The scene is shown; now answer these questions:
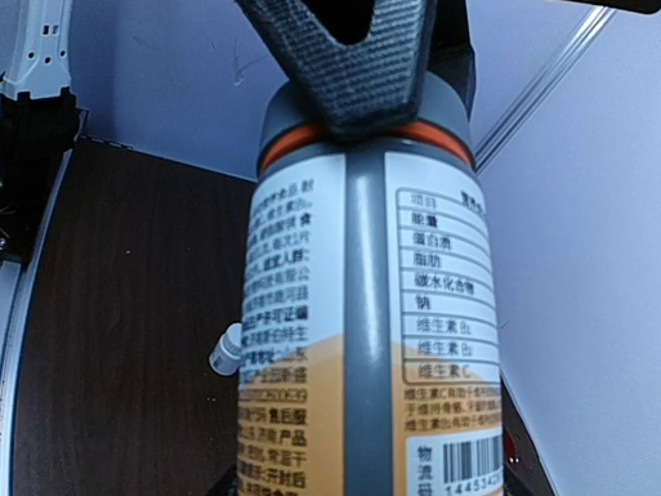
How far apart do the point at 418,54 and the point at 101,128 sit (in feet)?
2.27

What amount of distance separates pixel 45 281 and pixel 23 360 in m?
0.10

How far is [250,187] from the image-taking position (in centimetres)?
69.8

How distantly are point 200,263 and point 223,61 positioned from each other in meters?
0.31

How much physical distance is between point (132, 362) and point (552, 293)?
2.129 ft

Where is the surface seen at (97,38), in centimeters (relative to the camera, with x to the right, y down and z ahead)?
(-33.9, -29.9, 51.9)

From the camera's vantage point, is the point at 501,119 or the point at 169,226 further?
the point at 501,119

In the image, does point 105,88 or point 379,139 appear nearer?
point 379,139

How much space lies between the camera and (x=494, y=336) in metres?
0.07

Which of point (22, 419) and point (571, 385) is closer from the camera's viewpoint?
point (22, 419)

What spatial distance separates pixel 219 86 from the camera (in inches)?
25.18

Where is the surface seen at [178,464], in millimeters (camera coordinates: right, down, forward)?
(-141, 194, 348)

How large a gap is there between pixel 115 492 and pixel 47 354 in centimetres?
14.3

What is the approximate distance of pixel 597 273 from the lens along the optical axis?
620 mm

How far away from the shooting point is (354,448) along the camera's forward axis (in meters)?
0.06

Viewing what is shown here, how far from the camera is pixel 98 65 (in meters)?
0.55

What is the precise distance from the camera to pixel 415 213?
70mm

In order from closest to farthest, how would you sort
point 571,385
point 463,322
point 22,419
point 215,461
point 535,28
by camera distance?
point 463,322 → point 22,419 → point 215,461 → point 571,385 → point 535,28

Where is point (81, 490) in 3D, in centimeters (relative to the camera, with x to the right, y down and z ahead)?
(-20.9, 19.7, 28.4)

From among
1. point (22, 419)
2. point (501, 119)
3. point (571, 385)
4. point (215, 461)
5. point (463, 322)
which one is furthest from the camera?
point (501, 119)

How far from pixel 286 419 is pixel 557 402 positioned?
71.9 centimetres

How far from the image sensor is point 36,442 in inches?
11.32

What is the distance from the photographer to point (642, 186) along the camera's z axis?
0.57 meters
